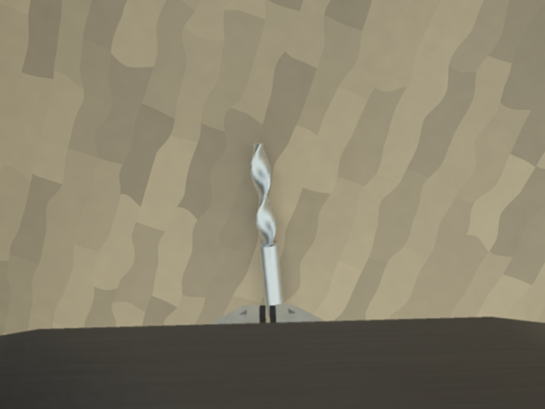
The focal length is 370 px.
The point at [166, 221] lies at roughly eighteen centimetres from the camera.
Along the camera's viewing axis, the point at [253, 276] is nineteen centimetres out.
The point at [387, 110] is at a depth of seventeen centimetres.
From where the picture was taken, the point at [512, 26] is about sixteen centimetres away.
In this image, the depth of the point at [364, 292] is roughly nineteen centimetres.
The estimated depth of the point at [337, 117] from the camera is seventeen centimetres.
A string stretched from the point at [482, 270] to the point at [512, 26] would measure eleven centimetres.
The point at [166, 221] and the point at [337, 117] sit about ten centimetres from each other.
